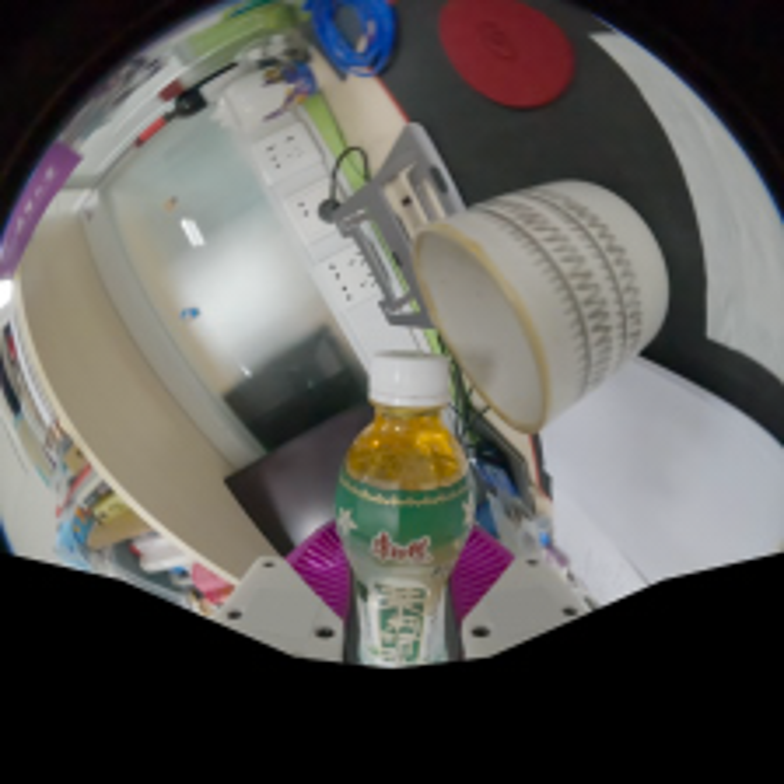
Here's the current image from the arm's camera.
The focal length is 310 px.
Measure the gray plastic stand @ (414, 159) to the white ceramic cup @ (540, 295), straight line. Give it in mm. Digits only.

215

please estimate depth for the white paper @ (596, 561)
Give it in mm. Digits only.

277

